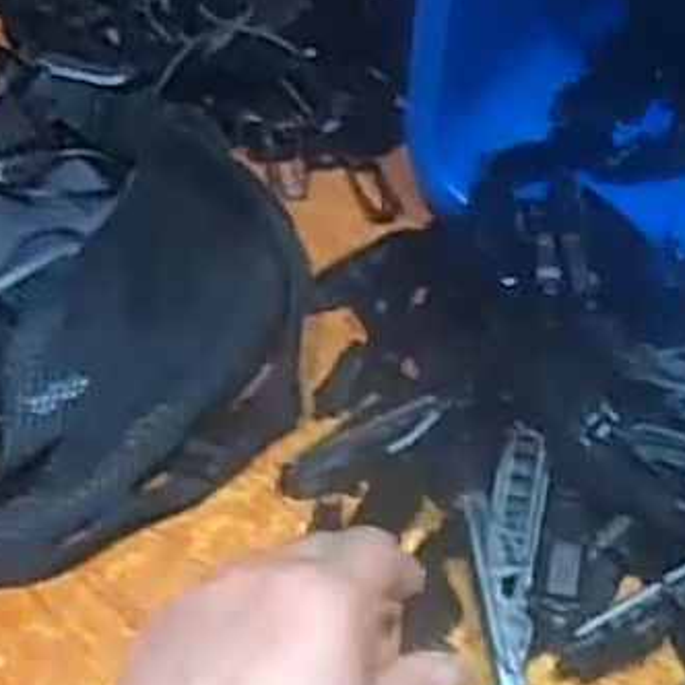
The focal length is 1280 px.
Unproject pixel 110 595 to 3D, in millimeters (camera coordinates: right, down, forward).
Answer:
(-88, 95, 480)

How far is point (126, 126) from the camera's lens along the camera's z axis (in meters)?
0.616

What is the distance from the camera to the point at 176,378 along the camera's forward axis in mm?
518

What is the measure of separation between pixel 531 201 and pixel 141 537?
0.809 feet

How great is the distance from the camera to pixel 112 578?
487 millimetres

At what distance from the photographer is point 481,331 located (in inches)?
21.78

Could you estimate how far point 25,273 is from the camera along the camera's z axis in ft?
1.732

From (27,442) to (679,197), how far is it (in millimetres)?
339

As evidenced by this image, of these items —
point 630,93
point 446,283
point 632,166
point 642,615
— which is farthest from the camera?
point 630,93

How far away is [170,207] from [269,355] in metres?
0.078

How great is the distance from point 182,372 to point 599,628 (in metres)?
0.193

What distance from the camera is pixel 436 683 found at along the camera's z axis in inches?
15.58

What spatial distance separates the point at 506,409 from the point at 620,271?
0.097 metres

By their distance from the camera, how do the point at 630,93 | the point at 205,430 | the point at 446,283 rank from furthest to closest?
the point at 630,93, the point at 446,283, the point at 205,430

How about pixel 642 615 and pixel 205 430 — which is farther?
pixel 205 430

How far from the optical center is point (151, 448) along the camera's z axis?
1.673ft

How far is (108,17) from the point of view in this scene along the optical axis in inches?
28.48

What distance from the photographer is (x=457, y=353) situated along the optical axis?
1.801ft

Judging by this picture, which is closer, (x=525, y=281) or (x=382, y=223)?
(x=525, y=281)

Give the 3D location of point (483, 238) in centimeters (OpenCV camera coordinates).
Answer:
(6.6, -4.8, 59.7)

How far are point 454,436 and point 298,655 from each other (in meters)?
0.182

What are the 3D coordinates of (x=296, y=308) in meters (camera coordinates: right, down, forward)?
(-0.020, -0.014, 0.551)
